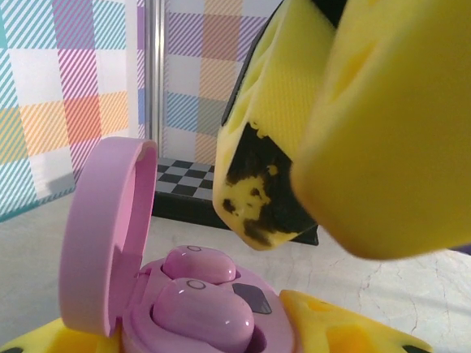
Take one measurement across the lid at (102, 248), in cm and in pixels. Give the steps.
Actual size ≈ 3.6 cm
Edge pixels: (86, 330), (125, 138)
Size in pixels = √((125 − 86)² + (330 − 138)²) = 196 px
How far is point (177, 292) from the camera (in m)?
0.064
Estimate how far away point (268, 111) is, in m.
0.065
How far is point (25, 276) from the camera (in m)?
0.404
